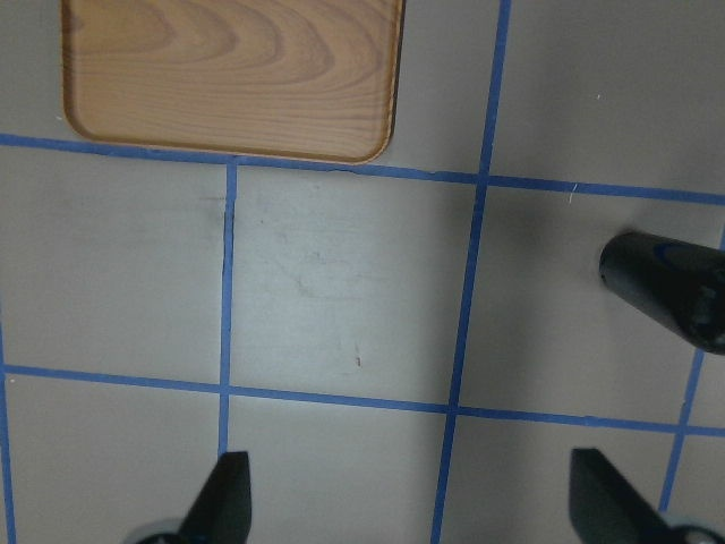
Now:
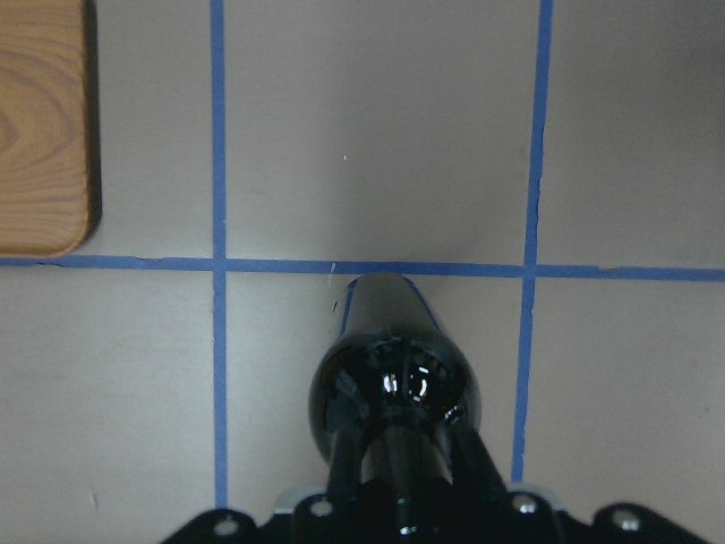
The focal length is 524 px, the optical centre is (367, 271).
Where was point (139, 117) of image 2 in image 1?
[434, 53]
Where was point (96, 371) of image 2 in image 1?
[374, 259]
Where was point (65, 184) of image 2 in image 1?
[368, 105]
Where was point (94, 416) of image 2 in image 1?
[367, 294]
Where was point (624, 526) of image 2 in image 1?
on the gripper
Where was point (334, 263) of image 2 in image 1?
[576, 184]
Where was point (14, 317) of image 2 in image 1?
[313, 212]
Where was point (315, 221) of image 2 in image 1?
[565, 149]
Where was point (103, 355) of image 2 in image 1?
[381, 246]
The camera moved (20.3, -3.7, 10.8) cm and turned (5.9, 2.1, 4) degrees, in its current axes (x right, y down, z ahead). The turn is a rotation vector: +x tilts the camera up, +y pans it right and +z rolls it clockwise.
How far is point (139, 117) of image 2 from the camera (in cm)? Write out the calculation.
Match in image 1: (434, 53)
Lens distortion: small
Without the rotation = (434, 53) rotated by (-5.9, -2.1, -4) degrees = (400, 111)
Parallax in x = 400 - 139 = 261 px
Pixels from centre = 400 - 367 = 33 px
Depth = (focal length * move right - pixels from centre * move ahead) / parallax = (524 * 20.3 - 33 * 10.8) / 261 = (10637.2 - 356.4) / 261 = 10280.8 / 261 = 39.4 cm
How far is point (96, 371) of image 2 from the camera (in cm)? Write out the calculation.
Match in image 1: (374, 259)
Lens distortion: small
Without the rotation = (374, 259) rotated by (-5.9, -2.1, -4) degrees = (356, 313)
Parallax in x = 356 - 96 = 260 px
Pixels from centre = 356 - 367 = -11 px
Depth = (focal length * move right - pixels from centre * move ahead) / parallax = (524 * 20.3 - (-11) * 10.8) / 260 = (10637.2 - (-118.8)) / 260 = 10756 / 260 = 41.4 cm
